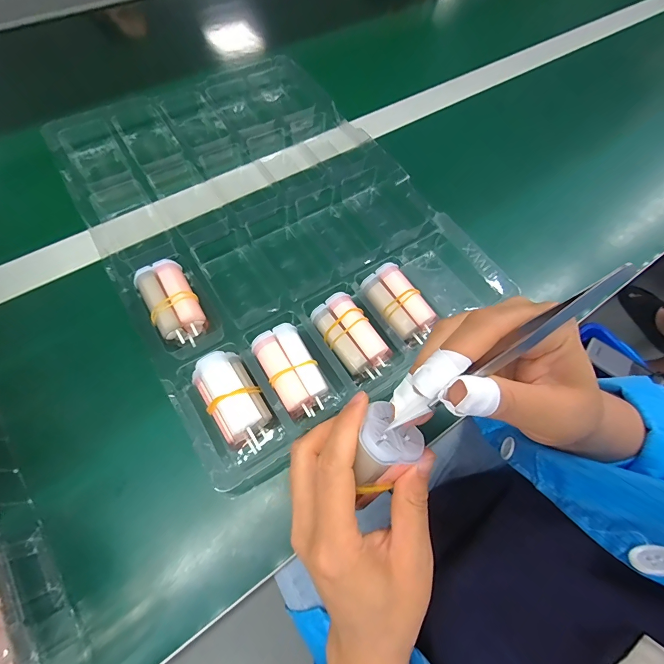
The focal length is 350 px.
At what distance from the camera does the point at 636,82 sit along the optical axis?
724 mm

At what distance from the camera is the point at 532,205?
1111mm

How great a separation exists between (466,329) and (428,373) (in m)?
0.026

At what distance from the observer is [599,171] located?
95.7cm

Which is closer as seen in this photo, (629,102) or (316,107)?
(316,107)

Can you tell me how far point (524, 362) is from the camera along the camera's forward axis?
0.583ft

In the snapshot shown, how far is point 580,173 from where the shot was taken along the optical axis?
98.1cm

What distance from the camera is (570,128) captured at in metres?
0.873

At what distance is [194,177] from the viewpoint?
1.174 feet

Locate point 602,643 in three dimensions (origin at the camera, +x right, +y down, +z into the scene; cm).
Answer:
(12.6, 14.5, 16.2)

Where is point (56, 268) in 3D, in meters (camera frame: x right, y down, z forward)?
(-0.251, -0.058, 0.319)

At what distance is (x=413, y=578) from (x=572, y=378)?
5.02 inches

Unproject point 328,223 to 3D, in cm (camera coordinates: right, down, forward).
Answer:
(-0.3, -10.8, 35.0)

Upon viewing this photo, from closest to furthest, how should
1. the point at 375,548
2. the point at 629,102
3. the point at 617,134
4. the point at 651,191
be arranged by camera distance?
the point at 375,548, the point at 629,102, the point at 617,134, the point at 651,191

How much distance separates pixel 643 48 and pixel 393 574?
97.6cm

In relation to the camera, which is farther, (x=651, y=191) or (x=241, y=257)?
(x=651, y=191)

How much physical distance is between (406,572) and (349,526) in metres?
0.042

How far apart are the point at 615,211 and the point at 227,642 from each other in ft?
5.037

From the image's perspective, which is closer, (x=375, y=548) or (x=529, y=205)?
(x=375, y=548)

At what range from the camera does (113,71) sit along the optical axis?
51.75 inches

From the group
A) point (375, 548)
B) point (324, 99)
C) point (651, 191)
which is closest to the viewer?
point (375, 548)

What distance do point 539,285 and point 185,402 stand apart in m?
1.400

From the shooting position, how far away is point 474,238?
4.156 feet
